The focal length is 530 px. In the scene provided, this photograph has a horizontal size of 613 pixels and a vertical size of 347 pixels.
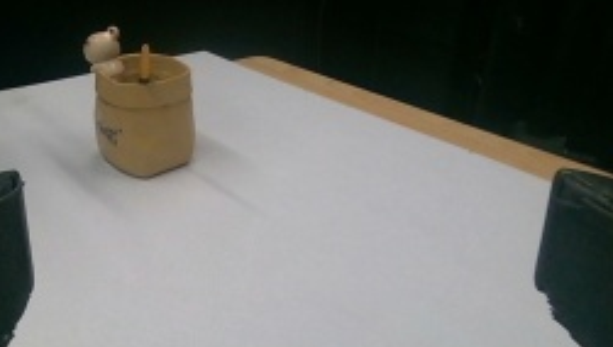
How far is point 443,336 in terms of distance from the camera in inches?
11.10

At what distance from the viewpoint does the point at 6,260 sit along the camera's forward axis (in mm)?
76

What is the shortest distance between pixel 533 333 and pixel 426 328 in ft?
0.178

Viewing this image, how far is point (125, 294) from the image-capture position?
0.283m

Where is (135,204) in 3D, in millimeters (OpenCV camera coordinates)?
(-121, 22, 364)

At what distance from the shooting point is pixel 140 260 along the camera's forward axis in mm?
310

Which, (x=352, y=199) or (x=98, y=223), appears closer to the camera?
(x=98, y=223)

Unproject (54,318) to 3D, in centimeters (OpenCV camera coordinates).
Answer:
(-12.9, 7.5, 26.1)

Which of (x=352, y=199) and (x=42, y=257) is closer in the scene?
(x=42, y=257)

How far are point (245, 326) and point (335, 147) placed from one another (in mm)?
232

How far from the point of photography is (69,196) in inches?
14.36

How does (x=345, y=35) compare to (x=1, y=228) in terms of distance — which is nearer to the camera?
(x=1, y=228)

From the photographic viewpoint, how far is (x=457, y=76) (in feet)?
5.497

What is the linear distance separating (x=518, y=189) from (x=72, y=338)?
335mm

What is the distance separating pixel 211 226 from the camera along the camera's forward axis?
1.149ft

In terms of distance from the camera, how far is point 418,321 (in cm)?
29.0

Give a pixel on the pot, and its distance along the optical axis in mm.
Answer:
(145, 118), 375 mm

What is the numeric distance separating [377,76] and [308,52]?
23.8 cm
